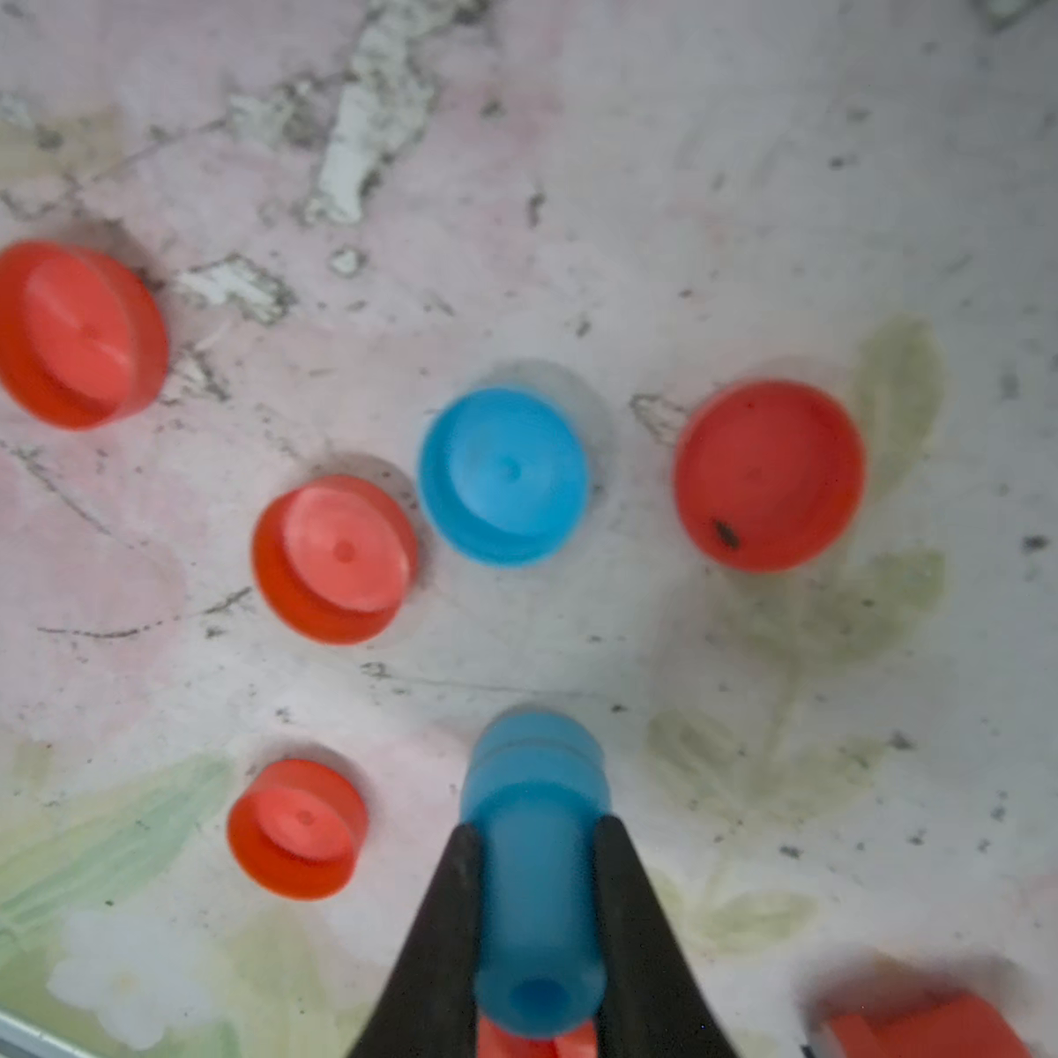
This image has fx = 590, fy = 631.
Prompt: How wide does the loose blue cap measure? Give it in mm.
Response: about 26 millimeters

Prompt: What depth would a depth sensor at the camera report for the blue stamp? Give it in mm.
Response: about 93 millimeters

